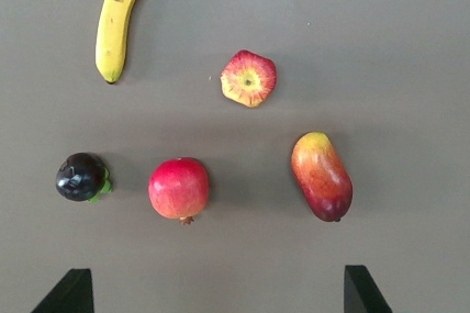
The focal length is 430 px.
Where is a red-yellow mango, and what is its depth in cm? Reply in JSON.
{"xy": [322, 175], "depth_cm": 52.3}
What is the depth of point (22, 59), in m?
0.555
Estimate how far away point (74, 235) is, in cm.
60.7
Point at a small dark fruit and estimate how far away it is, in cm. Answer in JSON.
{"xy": [82, 178], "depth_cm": 54.2}
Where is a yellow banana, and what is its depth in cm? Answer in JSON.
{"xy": [126, 7], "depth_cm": 50.9}
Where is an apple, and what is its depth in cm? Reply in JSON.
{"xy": [250, 78], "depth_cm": 49.7}
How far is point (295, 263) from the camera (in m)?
0.609
